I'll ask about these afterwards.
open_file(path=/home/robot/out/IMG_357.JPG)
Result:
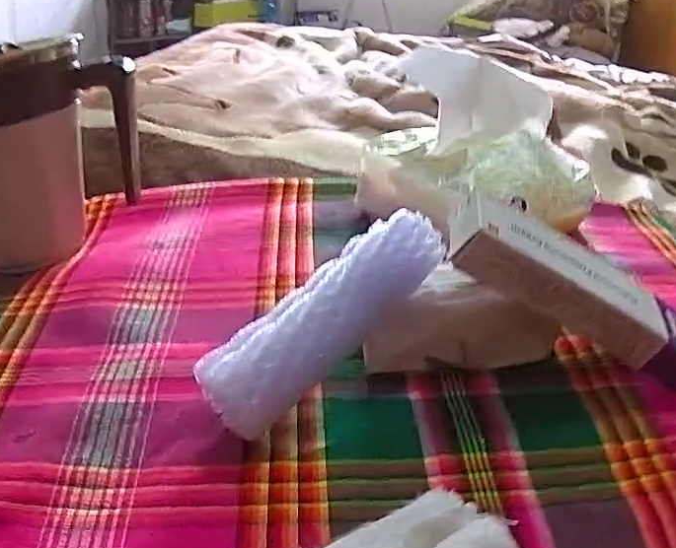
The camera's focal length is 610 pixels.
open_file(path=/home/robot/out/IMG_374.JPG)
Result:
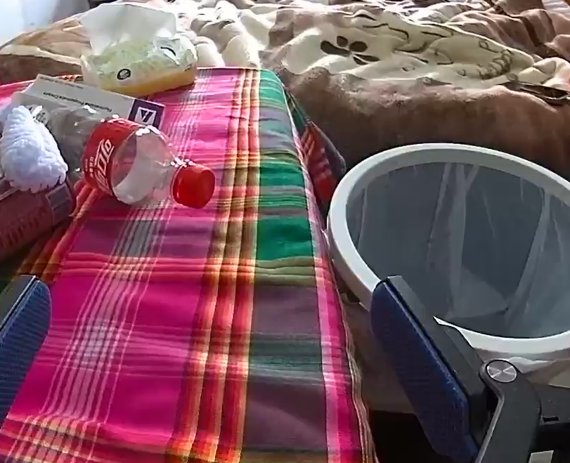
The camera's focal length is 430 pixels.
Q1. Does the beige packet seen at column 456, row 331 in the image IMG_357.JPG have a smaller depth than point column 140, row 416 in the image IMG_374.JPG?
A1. no

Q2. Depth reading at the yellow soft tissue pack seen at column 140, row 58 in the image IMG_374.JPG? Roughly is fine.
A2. around 465 millimetres

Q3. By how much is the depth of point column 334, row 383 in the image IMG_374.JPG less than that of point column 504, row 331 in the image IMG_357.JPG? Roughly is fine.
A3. 55 millimetres

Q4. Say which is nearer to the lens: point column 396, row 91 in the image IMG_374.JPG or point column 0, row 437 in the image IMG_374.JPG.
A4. point column 0, row 437 in the image IMG_374.JPG

